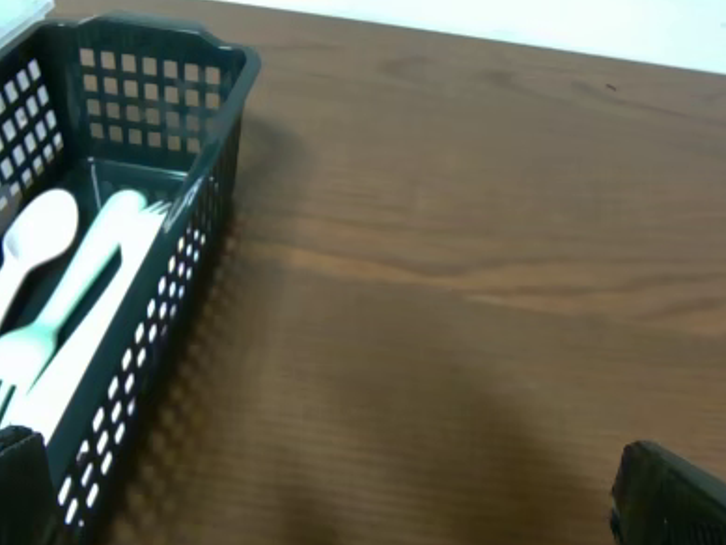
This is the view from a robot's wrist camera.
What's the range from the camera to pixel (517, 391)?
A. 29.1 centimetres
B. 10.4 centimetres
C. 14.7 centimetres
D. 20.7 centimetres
A. 29.1 centimetres

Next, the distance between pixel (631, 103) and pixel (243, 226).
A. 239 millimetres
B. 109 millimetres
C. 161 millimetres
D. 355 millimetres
D. 355 millimetres

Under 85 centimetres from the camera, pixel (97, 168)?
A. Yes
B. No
A. Yes

